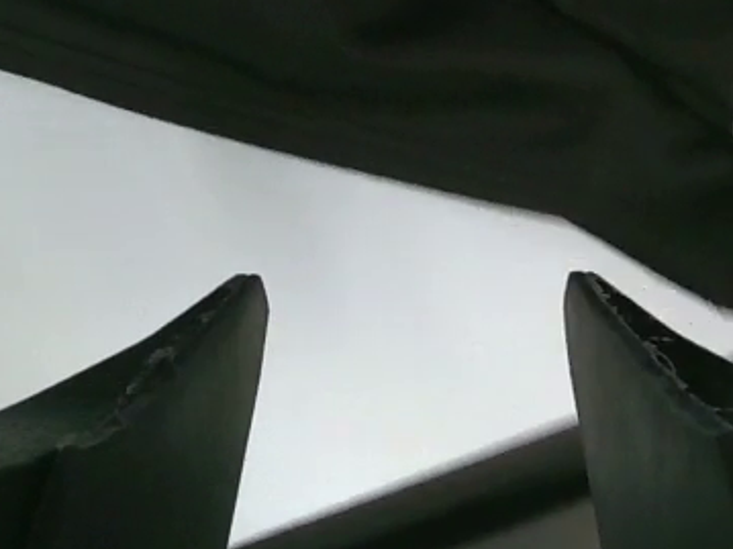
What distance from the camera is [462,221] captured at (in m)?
0.288

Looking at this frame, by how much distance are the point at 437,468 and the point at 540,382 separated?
55 mm

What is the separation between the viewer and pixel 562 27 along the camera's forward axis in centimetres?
25.4

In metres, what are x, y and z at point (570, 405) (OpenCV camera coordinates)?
(0.080, 0.051, 0.314)

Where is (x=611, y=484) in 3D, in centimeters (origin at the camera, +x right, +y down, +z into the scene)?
(3.6, 3.0, 11.7)

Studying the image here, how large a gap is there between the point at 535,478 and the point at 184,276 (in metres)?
0.161

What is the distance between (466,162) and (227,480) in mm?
170

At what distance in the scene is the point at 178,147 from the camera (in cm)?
28.2

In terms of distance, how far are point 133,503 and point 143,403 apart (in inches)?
0.40

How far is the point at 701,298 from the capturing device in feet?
0.964

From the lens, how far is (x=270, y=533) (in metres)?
0.341

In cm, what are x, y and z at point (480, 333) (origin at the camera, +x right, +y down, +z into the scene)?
(4.4, 2.2, 30.4)

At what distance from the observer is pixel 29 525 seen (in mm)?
66

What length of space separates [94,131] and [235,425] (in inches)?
7.23

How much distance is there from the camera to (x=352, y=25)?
0.256 meters

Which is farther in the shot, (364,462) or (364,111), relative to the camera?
(364,462)

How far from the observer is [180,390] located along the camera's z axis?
0.101m

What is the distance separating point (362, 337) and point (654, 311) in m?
0.112

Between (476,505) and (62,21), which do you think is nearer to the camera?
(62,21)

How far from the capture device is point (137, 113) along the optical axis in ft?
0.905
